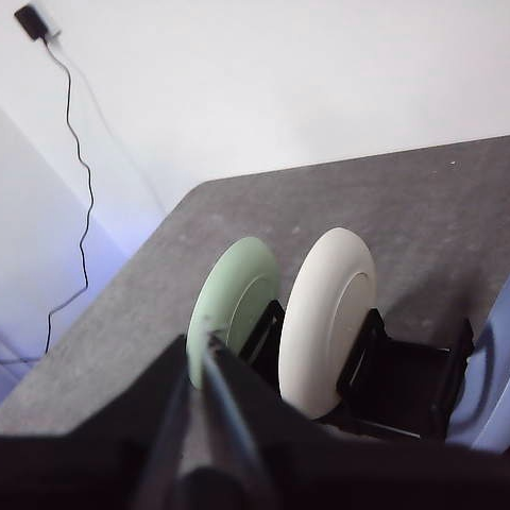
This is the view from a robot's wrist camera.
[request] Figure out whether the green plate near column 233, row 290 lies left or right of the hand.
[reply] right
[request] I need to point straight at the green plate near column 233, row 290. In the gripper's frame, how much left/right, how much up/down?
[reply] right by 1.4 in, down by 5.2 in
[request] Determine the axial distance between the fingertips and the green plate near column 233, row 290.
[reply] 12.1 in
